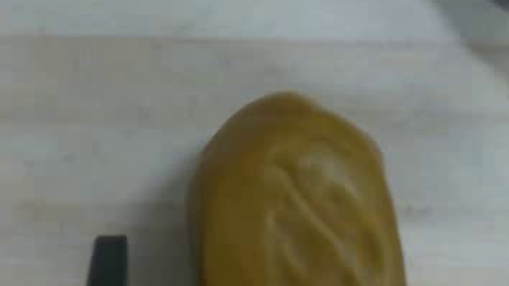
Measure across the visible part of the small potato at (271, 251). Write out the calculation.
Real span ≈ 4.5 cm
Edge pixels: (195, 258), (399, 240)
Span in pixels = √((399 - 195)² + (258 - 240)²) = 205 px
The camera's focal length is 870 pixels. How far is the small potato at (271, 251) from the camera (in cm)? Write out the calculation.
Distance = focal length × real span / span in pixels = 870 × 4.5 / 205 = 19.1 cm
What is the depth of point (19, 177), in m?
0.238
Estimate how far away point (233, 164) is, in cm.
19.4
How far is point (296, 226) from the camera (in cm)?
18.6
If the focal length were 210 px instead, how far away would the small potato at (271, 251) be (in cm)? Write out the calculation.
Distance = focal length × real span / span in pixels = 210 × 4.5 / 205 = 4.6 cm
